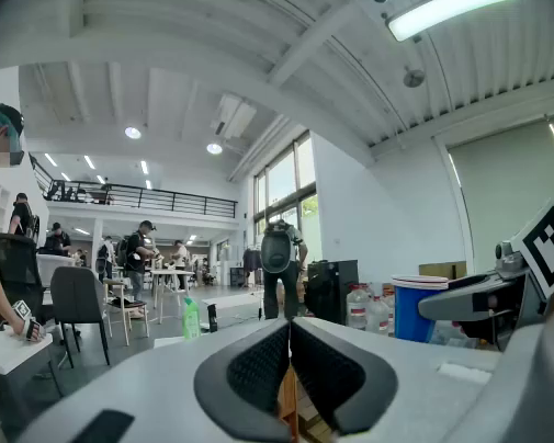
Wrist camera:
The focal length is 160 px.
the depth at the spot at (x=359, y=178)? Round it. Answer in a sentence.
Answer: It's roughly 2.6 meters from the lens.
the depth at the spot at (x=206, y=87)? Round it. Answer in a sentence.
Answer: It's roughly 3.8 meters from the lens.
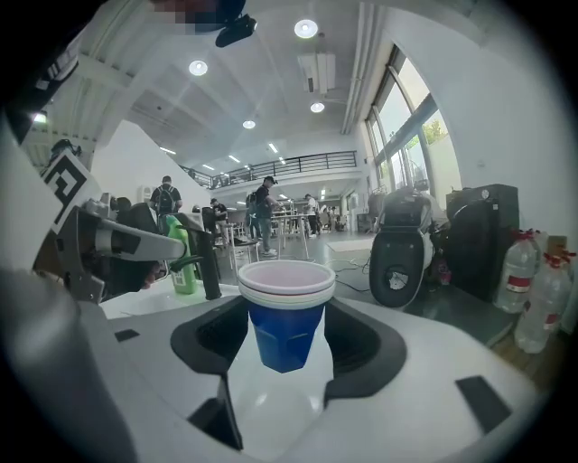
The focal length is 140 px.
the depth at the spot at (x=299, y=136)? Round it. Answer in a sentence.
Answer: It's roughly 5.7 meters from the lens.
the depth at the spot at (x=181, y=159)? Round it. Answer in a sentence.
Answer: It's roughly 6.6 meters from the lens.
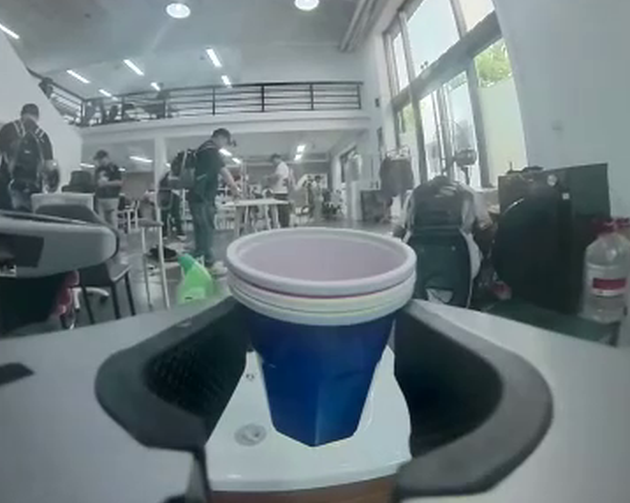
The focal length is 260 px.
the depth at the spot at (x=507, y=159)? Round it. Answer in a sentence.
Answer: It's roughly 2.5 meters from the lens.
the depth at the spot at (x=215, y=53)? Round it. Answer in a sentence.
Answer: It's roughly 5.2 meters from the lens.
